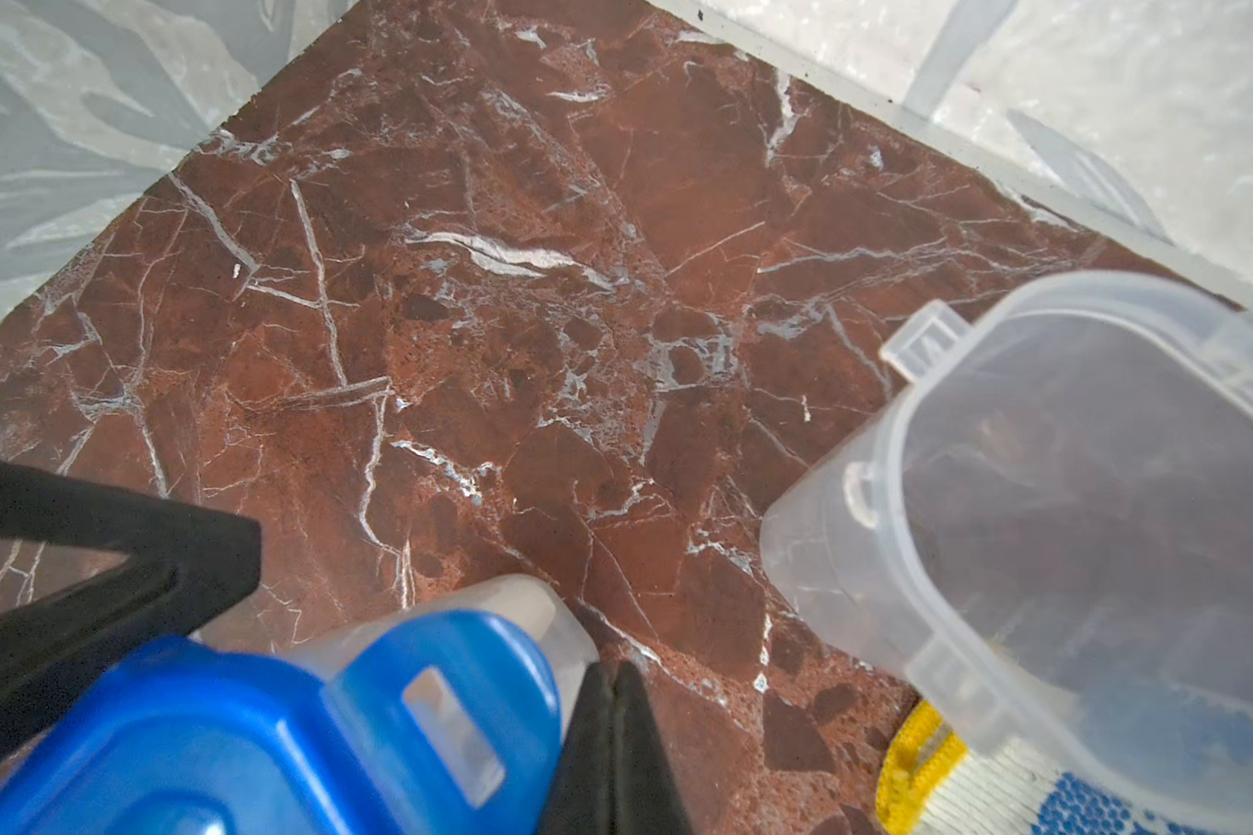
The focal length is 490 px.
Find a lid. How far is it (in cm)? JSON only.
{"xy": [1098, 438], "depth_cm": 11.0}
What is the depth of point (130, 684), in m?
0.075
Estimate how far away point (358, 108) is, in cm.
31.7
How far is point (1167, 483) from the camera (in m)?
0.103
